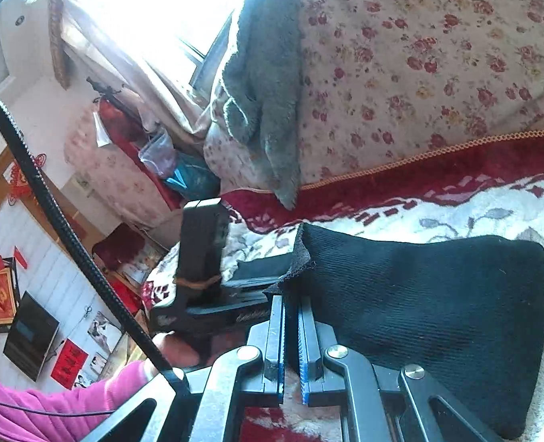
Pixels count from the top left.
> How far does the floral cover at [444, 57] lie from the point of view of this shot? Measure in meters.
0.248 m
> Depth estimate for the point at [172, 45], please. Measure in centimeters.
110.0 cm
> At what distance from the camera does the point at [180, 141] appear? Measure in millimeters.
1111 mm
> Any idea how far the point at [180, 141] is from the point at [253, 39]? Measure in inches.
28.9 in
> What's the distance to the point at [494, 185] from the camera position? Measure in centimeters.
20.1 cm
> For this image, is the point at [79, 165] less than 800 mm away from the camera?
nope
